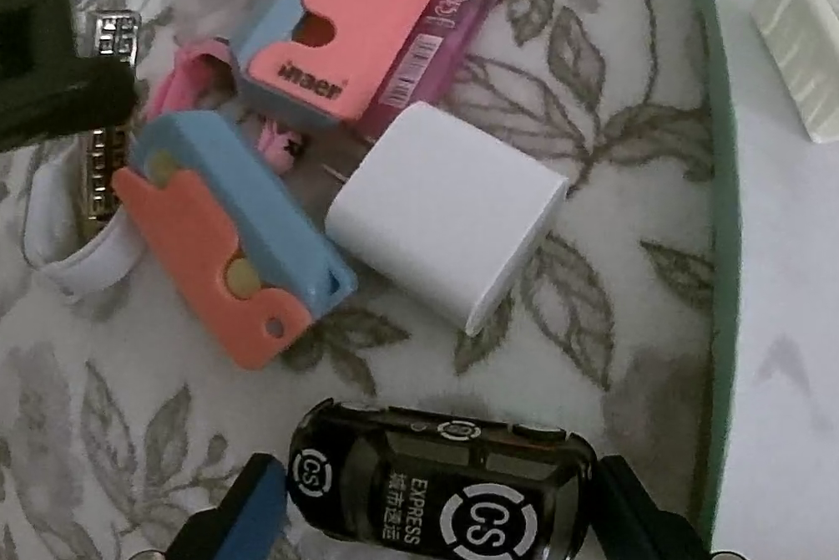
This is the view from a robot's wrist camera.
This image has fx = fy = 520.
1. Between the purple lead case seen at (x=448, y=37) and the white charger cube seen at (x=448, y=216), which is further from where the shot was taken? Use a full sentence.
Depth comparison of the white charger cube seen at (x=448, y=216) and the purple lead case seen at (x=448, y=37): the farther is the purple lead case.
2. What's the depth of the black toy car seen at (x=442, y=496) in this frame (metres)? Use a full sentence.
The camera is separated from the black toy car seen at (x=442, y=496) by 0.10m.
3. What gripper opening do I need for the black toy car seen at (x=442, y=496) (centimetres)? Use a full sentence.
Side to side, the width of the black toy car seen at (x=442, y=496) is about 3cm.
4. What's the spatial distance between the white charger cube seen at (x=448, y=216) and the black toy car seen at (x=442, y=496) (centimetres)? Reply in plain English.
Straight-line distance, the white charger cube seen at (x=448, y=216) to the black toy car seen at (x=442, y=496): 6cm.
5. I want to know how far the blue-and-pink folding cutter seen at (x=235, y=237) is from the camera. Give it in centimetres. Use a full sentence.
The depth of the blue-and-pink folding cutter seen at (x=235, y=237) is 11cm.
